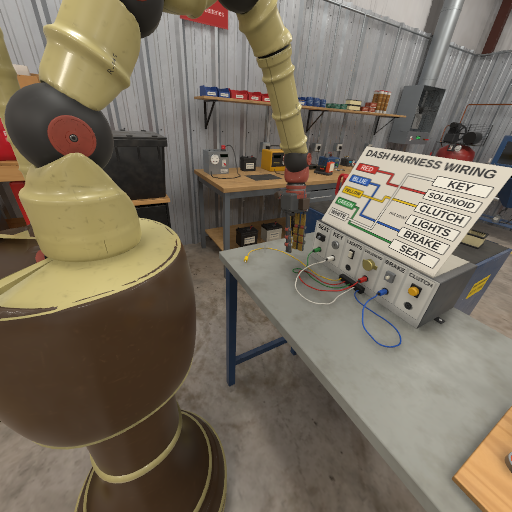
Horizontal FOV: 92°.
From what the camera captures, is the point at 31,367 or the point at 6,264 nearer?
the point at 31,367

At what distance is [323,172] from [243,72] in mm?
1241

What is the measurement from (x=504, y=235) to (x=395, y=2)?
140.93 inches

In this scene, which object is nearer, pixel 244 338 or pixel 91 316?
pixel 91 316

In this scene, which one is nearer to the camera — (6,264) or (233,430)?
(6,264)

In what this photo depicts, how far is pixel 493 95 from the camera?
12.554 ft

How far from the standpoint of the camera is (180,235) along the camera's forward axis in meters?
2.830

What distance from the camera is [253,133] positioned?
2.704 m

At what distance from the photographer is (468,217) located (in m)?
0.604

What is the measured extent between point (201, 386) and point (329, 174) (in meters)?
2.247

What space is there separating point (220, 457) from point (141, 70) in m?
2.667

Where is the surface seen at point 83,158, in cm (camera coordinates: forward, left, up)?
(34.5, 24.4, 13.8)

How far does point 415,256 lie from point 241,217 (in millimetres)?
2551

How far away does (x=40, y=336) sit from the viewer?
0.314 meters

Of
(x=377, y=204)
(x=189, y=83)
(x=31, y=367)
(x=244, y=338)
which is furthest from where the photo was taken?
(x=189, y=83)

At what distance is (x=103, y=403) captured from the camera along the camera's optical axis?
1.316 ft

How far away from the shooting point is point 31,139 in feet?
1.038

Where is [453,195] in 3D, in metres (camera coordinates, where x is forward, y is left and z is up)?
(0.640, -0.518, 0.159)

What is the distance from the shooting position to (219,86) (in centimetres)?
232.1

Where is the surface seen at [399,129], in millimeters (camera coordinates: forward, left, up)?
(3600, -2117, 1866)

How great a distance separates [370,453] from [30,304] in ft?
4.908

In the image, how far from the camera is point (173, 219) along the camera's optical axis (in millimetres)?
2702

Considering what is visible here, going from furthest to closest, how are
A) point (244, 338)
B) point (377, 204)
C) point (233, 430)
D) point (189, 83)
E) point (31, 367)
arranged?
point (189, 83)
point (244, 338)
point (233, 430)
point (377, 204)
point (31, 367)
